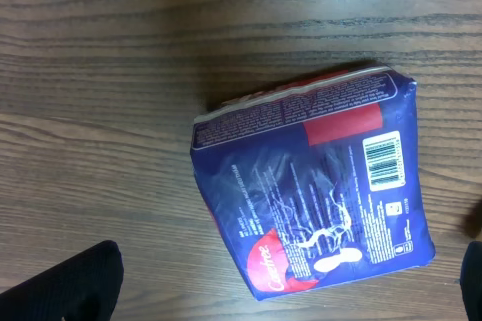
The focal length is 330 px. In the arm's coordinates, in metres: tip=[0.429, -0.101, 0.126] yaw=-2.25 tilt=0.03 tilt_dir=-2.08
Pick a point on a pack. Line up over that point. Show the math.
Pack: at (305, 149)
Where the gripper would land: (279, 148)
Error right in the picture ≈ 0.013 m
Error up in the picture ≈ -0.001 m
Picture right, in the arm's axes = (cos(yaw), sin(yaw)) = (cos(-2.25), sin(-2.25)) = (-0.628, -0.778)
Picture up, in the arm's axes = (-sin(yaw), cos(yaw)) = (0.778, -0.628)
Move = error right × picture right + error up × picture up = 0.013 × (-0.628, -0.778) + (-0.001) × (0.778, -0.628) = (-0.009, -0.009) m
Goal = tip + move = (0.429, -0.101) + (-0.009, -0.009) = (0.420, -0.110) m
Length of the move = √((-0.009)² + (-0.009)²) = 0.013 m
Already lined up (within 0.02 m)? 0.013 < 0.02, so yes
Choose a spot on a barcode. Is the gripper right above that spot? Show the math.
Barcode: at (382, 145)
Where the gripper would land: (279, 148)
Error right in the picture ≈ 0.051 m
Error up in the picture ≈ 0.002 m
Picture right, in the arm's axes = (cos(yaw), sin(yaw)) = (cos(-2.25), sin(-2.25)) = (-0.628, -0.778)
Picture up, in the arm's axes = (-sin(yaw), cos(yaw)) = (0.778, -0.628)
Move = error right × picture right + error up × picture up = 0.051 × (-0.628, -0.778) + 0.002 × (0.778, -0.628) = (-0.030, -0.041) m
Goal = tip + move = (0.429, -0.101) + (-0.030, -0.041) = (0.399, -0.142) m
Length of the move = √((-0.030)² + (-0.041)²) = 0.051 m
Lined up (within 0.02 m)? 0.051 ≥ 0.02, so no
